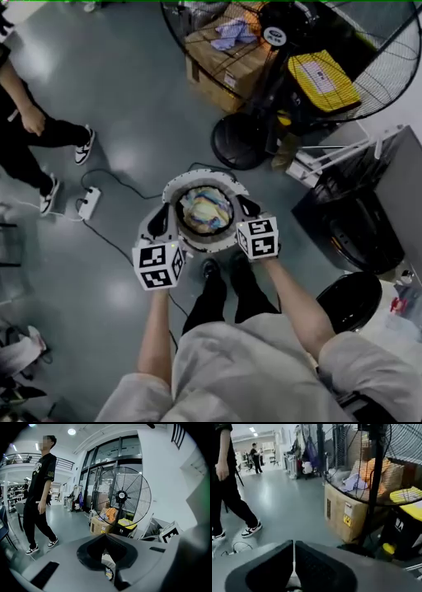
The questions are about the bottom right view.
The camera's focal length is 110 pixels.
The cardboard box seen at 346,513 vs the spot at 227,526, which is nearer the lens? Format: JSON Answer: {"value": "cardboard box seen at 346,513"}
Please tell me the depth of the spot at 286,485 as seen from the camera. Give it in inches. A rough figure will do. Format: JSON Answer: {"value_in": 98}
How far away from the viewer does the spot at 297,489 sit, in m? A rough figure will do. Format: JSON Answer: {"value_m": 2.30}
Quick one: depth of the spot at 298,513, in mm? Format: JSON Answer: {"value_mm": 1533}
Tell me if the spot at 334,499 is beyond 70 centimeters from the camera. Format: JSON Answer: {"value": true}
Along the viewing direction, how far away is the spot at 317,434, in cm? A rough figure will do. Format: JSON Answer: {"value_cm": 237}
